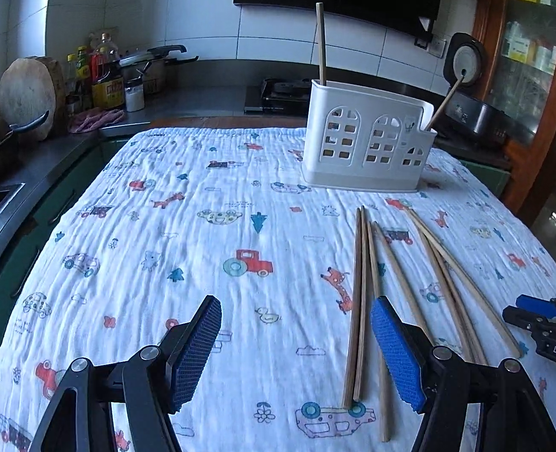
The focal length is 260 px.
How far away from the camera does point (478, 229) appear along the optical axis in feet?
1.054

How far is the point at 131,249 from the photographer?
0.803ft

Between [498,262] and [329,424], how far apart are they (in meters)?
0.312

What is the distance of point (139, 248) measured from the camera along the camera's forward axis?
0.247 metres

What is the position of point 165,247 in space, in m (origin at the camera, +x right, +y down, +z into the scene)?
(-0.116, 0.021, 0.253)

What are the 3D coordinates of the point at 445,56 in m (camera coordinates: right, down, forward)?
(0.844, -0.897, 0.945)

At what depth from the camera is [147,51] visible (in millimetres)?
749

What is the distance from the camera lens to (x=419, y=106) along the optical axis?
0.287 meters

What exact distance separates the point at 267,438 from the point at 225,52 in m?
1.228

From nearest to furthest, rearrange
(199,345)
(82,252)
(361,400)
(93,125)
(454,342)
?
(199,345), (361,400), (454,342), (82,252), (93,125)

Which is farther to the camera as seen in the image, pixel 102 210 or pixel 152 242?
pixel 102 210

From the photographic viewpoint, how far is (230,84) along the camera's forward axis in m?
1.019

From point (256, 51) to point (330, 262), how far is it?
1.070 metres

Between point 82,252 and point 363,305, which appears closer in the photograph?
point 363,305

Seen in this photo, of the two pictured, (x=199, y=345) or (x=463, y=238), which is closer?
(x=199, y=345)

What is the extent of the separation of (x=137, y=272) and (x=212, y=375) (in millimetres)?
124

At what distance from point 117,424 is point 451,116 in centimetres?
131.7

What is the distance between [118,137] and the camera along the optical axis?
24.72 inches

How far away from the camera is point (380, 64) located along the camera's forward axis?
1.009m

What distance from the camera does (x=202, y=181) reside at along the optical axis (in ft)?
1.174

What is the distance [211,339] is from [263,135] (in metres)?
0.465

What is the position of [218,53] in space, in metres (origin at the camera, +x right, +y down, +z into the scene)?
(-0.270, -0.748, 0.945)

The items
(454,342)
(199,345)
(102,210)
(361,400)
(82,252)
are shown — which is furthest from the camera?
(102,210)
